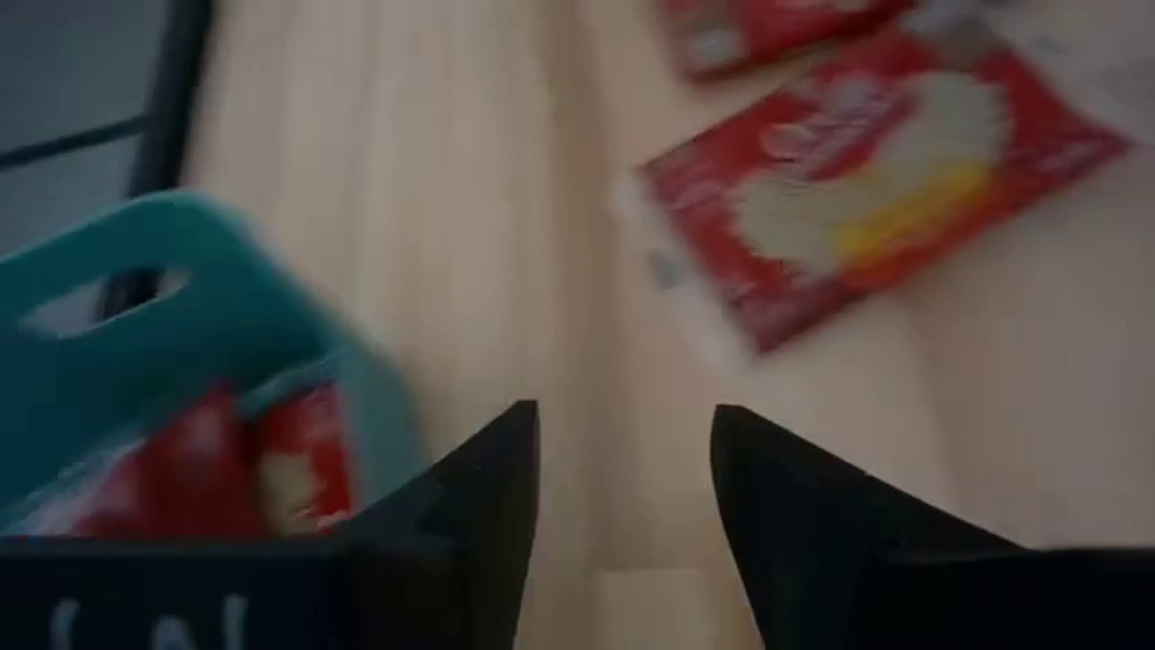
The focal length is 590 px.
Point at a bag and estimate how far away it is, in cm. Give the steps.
Location: (867, 181)
Opposite edges: (693, 267), (1036, 71)
Size in the image = √((1036 - 693)² + (267 - 71)²) = 395 px
Real size ≈ 16.5 cm
Depth = focal length · real size / size in the image = 590 · 16.5 / 395 = 24.6 cm
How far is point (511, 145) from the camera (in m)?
0.304
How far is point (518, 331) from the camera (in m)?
0.265
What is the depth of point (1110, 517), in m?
0.189
